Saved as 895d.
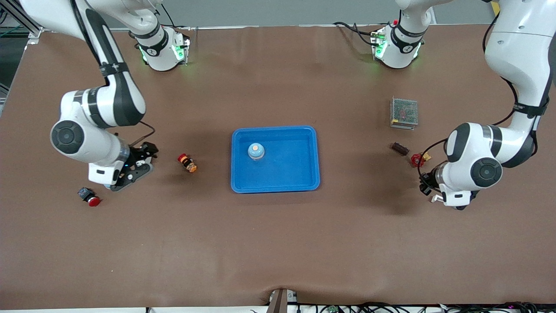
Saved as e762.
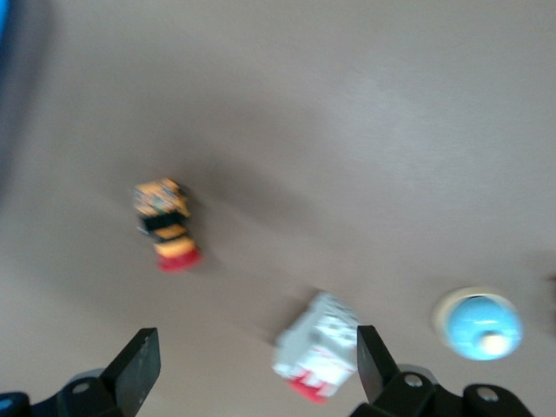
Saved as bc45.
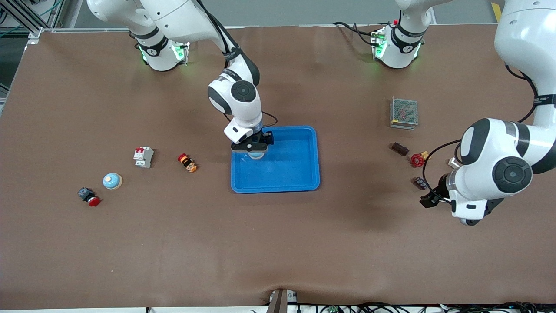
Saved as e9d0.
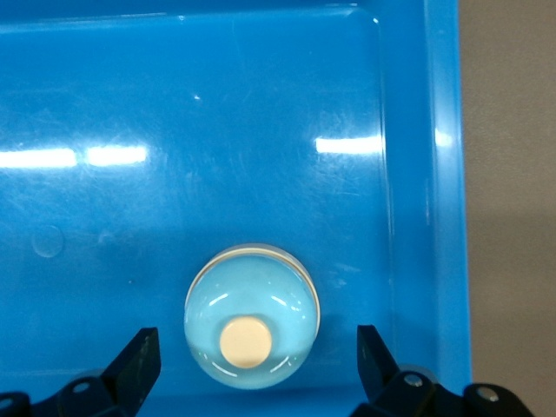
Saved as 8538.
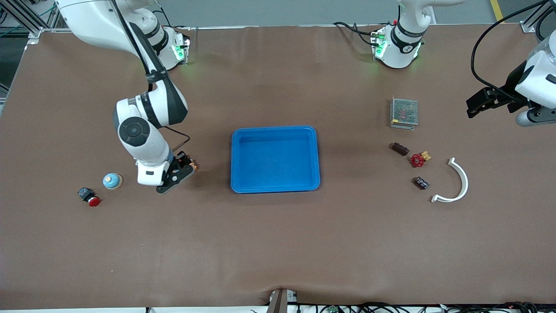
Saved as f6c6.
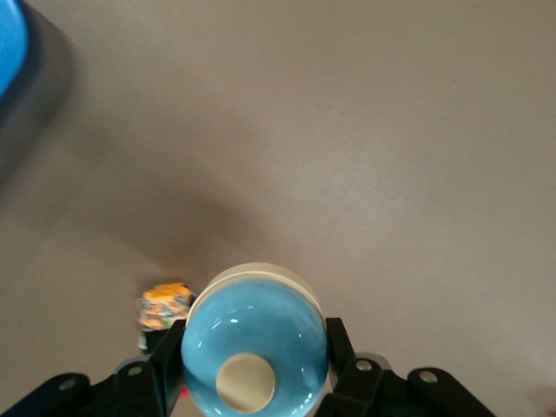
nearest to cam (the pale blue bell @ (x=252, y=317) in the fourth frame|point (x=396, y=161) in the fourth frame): The pale blue bell @ (x=252, y=317) in the fourth frame
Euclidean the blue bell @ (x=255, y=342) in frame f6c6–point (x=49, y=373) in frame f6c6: 9.3 in
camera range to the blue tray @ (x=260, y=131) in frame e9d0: 6.5 in
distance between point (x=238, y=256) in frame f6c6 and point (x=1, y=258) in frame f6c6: 6.7 in
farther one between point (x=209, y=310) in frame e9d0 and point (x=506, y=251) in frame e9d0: Point (x=506, y=251) in frame e9d0
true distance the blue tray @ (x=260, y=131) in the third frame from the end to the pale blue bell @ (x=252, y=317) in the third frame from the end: 3.5 in
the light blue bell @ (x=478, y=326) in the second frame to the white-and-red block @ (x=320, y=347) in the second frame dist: 5.5 in
